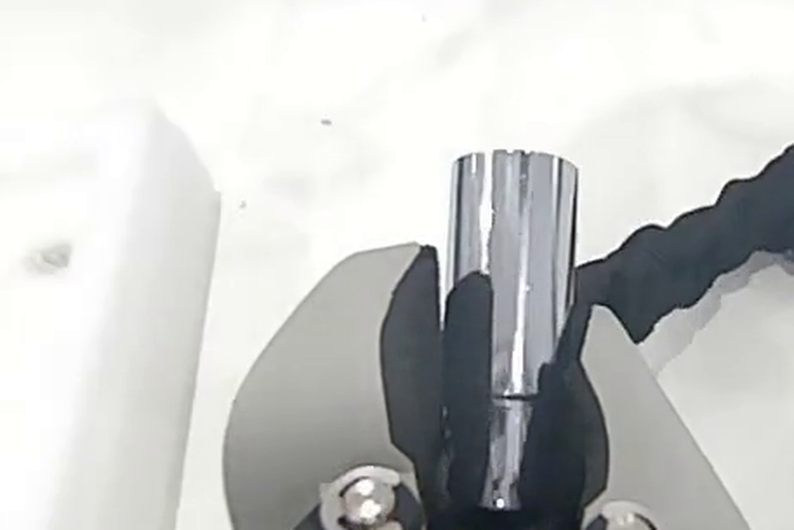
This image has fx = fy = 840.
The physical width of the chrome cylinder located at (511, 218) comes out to 16 mm.
